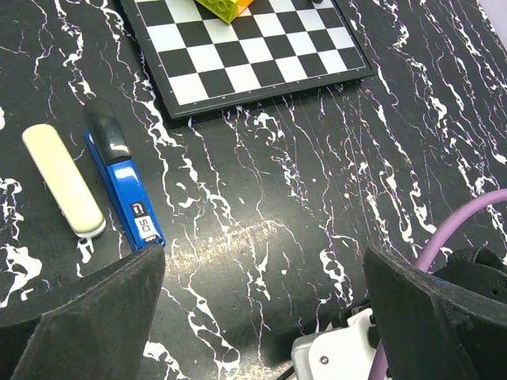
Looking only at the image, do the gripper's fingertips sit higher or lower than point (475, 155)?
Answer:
Lower.
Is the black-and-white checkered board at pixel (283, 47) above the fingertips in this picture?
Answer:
Yes.
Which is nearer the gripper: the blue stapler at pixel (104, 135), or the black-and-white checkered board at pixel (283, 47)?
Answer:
The blue stapler.
